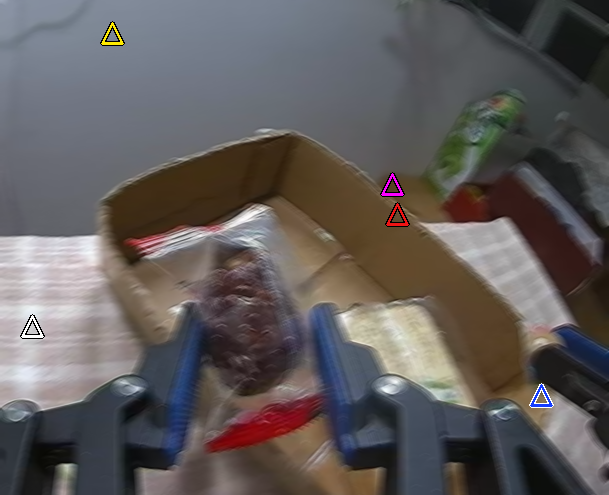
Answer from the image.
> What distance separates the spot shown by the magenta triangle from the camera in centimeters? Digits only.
89.0
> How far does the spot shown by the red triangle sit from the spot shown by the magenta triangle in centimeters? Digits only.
66.6
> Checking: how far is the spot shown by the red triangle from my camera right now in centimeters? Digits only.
25.4
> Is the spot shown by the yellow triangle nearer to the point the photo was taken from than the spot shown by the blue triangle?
No
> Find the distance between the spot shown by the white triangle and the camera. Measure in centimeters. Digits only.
16.8
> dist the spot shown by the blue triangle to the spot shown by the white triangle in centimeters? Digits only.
30.6
